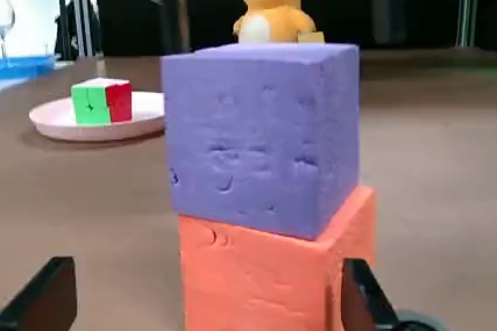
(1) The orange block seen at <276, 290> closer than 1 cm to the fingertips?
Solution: no
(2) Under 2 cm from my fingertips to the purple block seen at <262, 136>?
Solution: no
